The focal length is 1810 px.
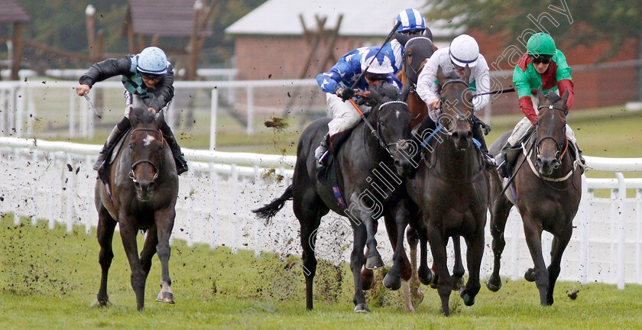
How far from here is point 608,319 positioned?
12.9m

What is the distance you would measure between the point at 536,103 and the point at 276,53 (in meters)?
47.4

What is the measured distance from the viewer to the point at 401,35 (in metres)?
14.7

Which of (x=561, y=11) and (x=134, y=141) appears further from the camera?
(x=561, y=11)

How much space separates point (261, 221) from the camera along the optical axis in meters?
20.0

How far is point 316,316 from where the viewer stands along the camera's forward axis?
1324 centimetres

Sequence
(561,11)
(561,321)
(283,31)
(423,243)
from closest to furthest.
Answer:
1. (561,321)
2. (423,243)
3. (561,11)
4. (283,31)

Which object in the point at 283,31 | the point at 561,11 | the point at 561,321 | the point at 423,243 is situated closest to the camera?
the point at 561,321

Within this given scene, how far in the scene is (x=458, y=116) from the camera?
11898 millimetres

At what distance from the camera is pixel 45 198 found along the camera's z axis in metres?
24.9

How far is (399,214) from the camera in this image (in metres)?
13.8

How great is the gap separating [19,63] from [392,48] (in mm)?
39506

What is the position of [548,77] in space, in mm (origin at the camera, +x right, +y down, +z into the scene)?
(1827, -703, 14570)

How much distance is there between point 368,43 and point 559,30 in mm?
8443

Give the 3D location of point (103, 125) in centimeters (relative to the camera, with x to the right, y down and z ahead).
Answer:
(-536, -97, 4472)

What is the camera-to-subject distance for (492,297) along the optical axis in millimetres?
16734

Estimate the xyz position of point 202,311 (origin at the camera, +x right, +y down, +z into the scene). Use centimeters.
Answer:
(-94, 115, 1429)

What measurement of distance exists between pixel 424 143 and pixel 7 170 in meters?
12.8

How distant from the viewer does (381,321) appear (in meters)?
12.4

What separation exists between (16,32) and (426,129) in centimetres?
4192

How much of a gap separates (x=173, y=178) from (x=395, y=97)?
1.92 m

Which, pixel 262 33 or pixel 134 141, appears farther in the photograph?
pixel 262 33

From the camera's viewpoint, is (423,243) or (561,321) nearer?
(561,321)
